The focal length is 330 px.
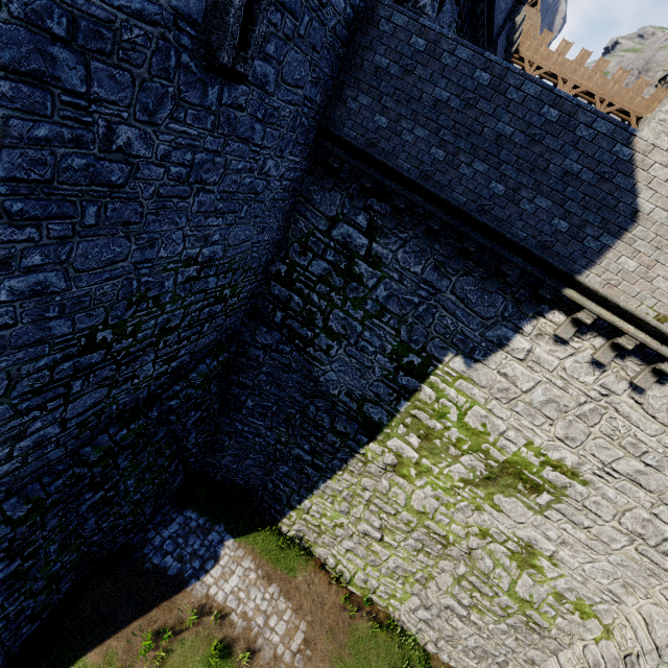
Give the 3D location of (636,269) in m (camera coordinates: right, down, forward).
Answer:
(6.12, -1.30, 6.77)

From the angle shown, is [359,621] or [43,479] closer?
[43,479]

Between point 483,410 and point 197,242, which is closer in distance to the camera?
point 197,242

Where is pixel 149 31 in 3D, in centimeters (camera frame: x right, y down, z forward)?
(-219, -359, 397)

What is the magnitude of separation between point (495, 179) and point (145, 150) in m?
6.64

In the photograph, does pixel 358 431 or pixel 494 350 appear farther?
pixel 358 431

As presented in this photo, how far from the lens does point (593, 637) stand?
10.5 metres

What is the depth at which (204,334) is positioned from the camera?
31.7 feet

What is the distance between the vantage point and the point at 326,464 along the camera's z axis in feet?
40.1

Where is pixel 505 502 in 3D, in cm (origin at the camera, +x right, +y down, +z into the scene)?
(534, 524, 1038)

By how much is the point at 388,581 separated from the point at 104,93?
15.6 meters

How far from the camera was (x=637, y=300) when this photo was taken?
6.94 meters

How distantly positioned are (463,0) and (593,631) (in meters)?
21.0

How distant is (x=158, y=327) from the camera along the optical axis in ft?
24.9

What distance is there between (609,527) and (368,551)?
24.9 ft

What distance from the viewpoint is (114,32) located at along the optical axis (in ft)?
12.1

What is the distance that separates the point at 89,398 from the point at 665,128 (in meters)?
46.7

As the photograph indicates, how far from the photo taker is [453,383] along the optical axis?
31.8 ft

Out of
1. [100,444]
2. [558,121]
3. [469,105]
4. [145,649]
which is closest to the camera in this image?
[558,121]

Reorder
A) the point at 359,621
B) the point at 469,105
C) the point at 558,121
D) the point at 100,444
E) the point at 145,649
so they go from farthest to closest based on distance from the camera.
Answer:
the point at 359,621 → the point at 145,649 → the point at 100,444 → the point at 469,105 → the point at 558,121

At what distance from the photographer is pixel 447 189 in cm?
758

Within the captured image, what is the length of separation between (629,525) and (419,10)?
15524mm

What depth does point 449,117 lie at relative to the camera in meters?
7.09
